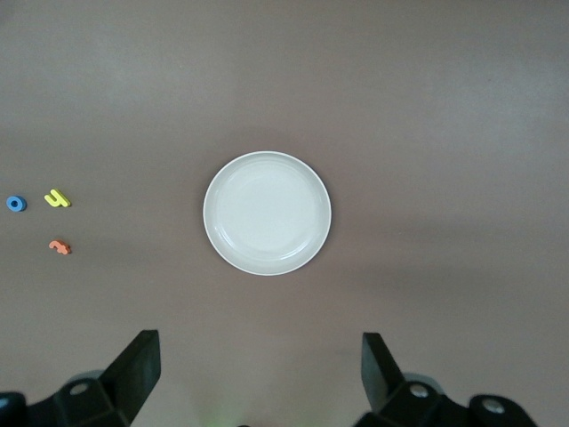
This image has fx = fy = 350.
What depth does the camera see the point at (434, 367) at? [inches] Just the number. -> 24.4
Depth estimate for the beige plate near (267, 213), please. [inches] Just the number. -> 21.9
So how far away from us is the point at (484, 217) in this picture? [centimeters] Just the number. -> 55.6
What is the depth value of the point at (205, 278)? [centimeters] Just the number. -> 58.6
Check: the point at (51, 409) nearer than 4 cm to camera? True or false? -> false
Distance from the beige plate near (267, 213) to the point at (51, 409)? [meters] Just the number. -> 0.461
